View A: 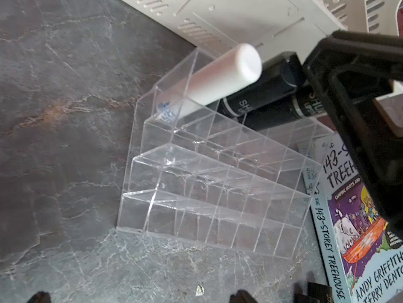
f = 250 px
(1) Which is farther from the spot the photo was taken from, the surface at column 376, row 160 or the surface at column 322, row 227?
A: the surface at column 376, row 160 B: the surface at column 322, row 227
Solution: B
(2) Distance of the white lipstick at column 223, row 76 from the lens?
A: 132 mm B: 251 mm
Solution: A
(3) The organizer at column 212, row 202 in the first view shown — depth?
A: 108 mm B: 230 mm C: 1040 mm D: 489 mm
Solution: B
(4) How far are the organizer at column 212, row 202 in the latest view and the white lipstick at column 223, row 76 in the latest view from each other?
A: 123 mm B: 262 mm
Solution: A
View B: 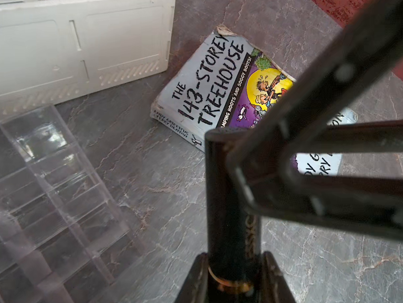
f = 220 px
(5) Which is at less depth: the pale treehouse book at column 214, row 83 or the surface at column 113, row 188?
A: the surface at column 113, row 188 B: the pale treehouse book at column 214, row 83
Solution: A
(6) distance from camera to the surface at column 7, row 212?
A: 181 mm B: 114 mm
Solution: A
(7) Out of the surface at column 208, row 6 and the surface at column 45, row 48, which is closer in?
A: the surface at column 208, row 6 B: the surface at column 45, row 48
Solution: B
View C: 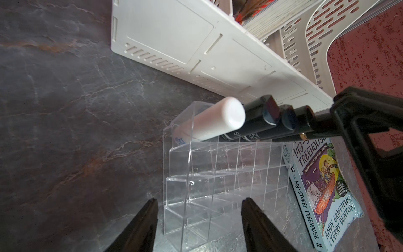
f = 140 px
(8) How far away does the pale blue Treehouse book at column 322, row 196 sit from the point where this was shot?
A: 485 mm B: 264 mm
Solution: B
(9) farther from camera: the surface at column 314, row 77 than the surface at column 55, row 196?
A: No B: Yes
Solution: B
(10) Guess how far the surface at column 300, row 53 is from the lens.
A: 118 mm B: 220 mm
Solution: B
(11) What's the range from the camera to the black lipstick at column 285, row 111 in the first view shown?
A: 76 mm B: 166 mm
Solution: B
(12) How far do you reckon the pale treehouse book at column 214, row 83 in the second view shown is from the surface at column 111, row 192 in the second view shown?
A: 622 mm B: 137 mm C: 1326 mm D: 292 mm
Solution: B
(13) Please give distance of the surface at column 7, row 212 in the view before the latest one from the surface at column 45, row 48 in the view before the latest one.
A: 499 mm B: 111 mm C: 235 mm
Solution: B
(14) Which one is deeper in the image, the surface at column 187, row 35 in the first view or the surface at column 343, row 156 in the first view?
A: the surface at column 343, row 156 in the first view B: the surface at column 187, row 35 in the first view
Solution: A
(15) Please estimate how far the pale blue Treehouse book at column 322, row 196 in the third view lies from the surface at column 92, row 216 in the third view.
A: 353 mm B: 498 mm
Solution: A
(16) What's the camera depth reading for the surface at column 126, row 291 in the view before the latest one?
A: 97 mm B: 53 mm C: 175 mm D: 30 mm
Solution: C
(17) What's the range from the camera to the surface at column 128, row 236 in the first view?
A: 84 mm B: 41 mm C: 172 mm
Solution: C
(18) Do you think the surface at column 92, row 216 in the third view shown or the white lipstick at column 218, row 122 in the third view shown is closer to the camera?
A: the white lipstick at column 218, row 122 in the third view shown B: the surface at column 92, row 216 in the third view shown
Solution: A
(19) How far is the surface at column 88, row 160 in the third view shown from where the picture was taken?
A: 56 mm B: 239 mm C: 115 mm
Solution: C
